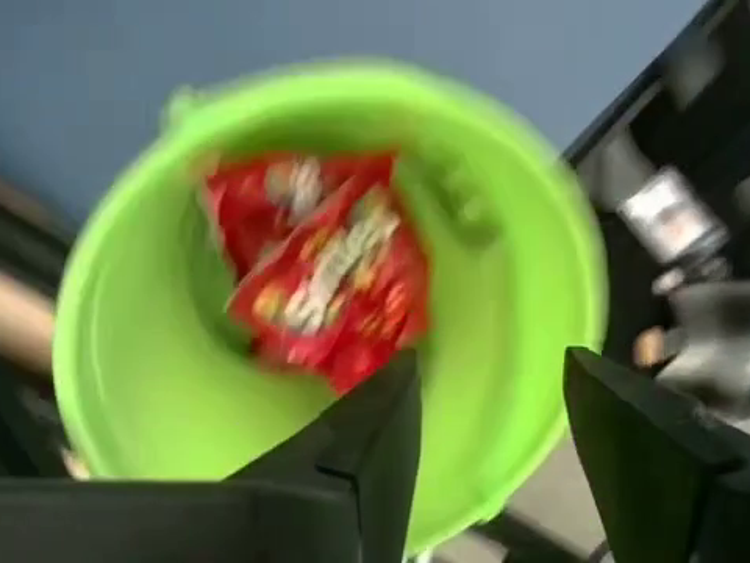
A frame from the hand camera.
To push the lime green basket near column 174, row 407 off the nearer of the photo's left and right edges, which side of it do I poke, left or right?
right
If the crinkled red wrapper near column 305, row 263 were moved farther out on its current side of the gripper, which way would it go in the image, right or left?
left
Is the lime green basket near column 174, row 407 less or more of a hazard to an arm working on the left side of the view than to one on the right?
more
